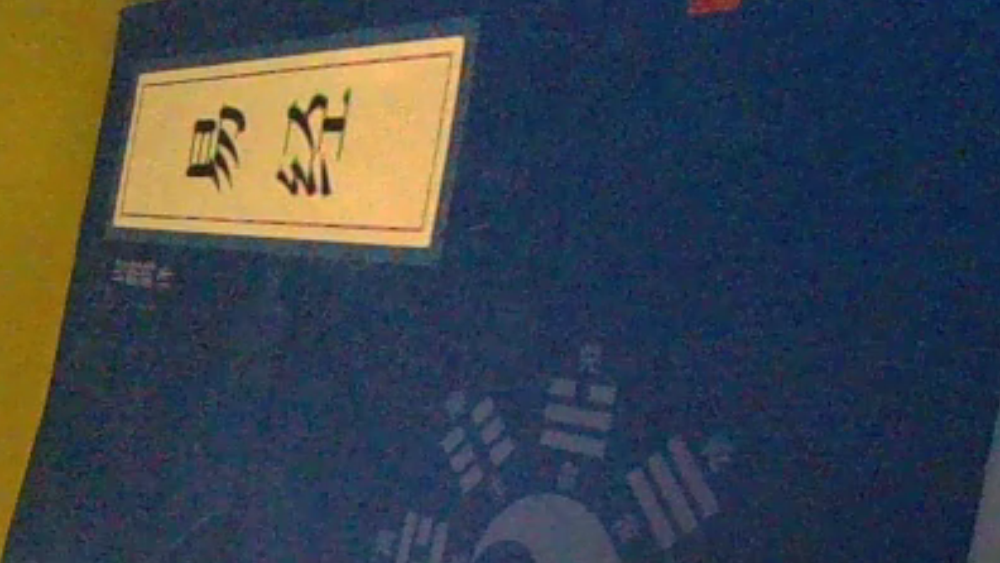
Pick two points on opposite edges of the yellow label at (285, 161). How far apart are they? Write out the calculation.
Physical size ≈ 3.0 cm
Edges: (281, 237), (293, 56)
Size in pixels = √((293 - 281)² + (237 - 56)²) = 181 px
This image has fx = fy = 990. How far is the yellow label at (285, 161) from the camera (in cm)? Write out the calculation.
Distance from the camera = focal length × physical size / size in pixels = 990 × 3.0 / 181 = 16.4 cm
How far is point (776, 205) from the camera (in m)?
0.103
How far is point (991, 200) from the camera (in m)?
0.089
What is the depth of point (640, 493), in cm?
10.9
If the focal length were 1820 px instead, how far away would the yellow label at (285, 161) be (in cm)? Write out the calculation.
Distance from the camera = focal length × physical size / size in pixels = 1820 × 3.0 / 181 = 30.2 cm
